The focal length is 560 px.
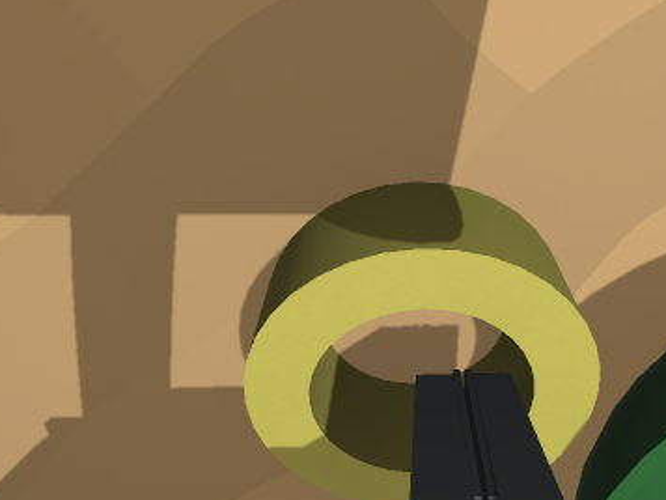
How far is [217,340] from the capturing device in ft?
0.335

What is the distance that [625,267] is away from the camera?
0.289ft

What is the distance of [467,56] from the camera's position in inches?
2.87

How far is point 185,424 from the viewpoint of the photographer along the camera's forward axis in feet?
0.374

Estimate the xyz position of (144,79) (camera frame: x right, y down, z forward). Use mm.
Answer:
(-25, -23, 78)

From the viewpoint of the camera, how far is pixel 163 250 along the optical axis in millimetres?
93

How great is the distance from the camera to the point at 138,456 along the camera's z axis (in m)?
0.120

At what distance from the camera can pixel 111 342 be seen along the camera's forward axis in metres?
0.104

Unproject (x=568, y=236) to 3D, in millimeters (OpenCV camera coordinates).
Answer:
(37, -2, 86)

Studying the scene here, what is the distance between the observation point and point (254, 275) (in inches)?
3.71

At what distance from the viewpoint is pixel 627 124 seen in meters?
0.076
